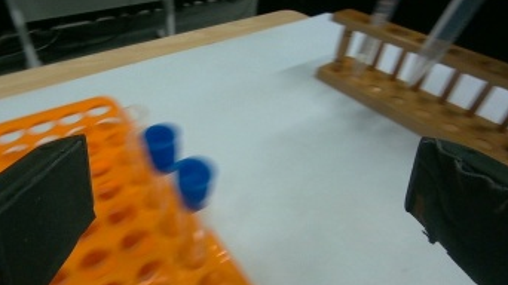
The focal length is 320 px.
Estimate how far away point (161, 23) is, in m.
2.14
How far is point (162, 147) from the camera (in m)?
0.14
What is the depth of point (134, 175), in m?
0.22
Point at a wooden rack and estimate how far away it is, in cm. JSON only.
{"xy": [435, 118], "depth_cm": 34.0}
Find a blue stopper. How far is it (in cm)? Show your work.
Location: (193, 166)
Endpoints: (194, 158), (194, 210)
Span in the image = 210 - 158 = 52 px
Physical span: about 2.2 cm
Depth = focal length * physical span / span in the image = 320 * 2.2 / 52 = 13.5 cm
